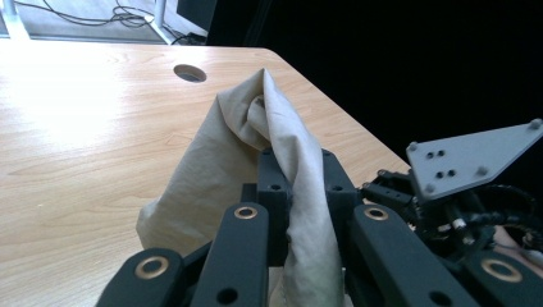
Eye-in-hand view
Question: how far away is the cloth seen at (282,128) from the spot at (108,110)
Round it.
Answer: 0.28 metres.

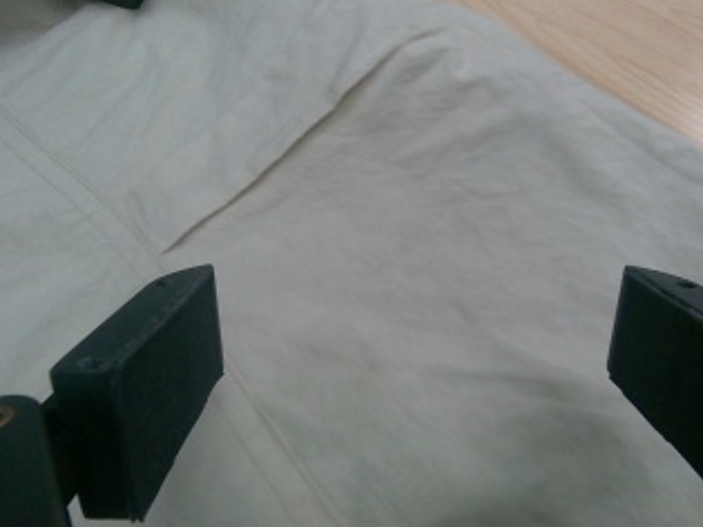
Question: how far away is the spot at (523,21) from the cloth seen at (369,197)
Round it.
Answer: 0.12 metres.

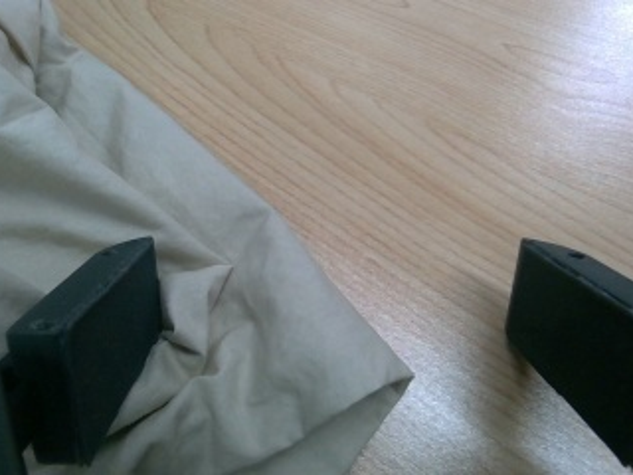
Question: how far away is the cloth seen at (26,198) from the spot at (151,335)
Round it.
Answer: 0.05 metres.

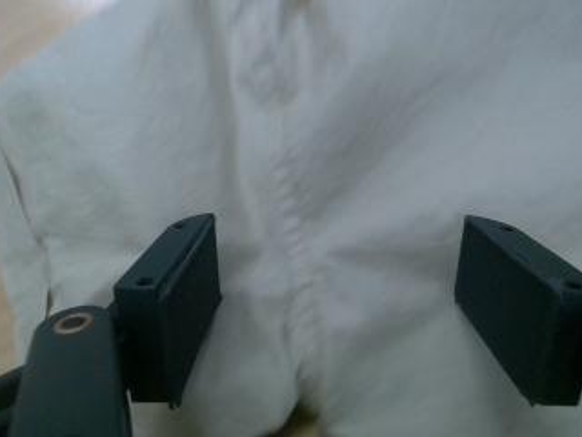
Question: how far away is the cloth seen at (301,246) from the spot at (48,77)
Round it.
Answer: 0.13 metres.

